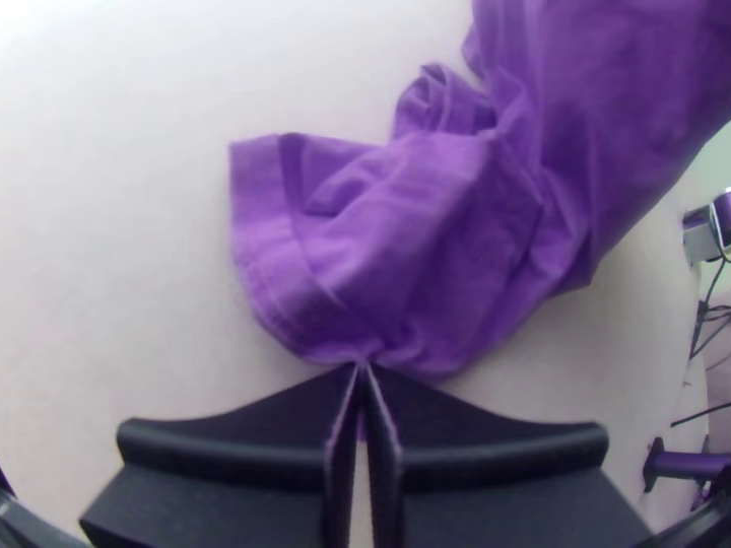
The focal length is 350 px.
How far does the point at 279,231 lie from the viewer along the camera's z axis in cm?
13.8

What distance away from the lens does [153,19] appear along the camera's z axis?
139 millimetres

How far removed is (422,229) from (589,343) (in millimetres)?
169

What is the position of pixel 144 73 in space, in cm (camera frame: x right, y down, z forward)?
(-11.3, -10.5, 13.2)

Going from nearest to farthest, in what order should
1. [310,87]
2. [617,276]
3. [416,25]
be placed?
[310,87] < [416,25] < [617,276]

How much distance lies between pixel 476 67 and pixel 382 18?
0.08 meters

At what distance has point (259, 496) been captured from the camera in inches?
1.39

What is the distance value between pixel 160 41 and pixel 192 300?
0.490 ft

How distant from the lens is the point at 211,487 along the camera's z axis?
0.04 m

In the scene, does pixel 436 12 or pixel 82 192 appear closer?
pixel 82 192

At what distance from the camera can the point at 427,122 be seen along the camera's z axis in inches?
6.97

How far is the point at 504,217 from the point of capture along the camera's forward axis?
151 mm

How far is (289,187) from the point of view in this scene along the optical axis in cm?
15.1

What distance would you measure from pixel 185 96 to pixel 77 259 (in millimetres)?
91

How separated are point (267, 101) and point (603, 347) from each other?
0.895ft

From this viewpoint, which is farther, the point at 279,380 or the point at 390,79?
the point at 390,79

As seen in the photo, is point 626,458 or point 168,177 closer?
point 168,177

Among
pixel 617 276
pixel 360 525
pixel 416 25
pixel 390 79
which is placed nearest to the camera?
pixel 360 525

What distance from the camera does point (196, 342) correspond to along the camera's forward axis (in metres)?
0.12

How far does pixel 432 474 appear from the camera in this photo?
0.116 feet

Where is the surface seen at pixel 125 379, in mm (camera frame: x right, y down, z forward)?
(-93, 40, 108)

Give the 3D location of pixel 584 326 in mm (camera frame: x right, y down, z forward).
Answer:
(153, 36, 208)

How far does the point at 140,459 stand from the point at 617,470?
1.087ft
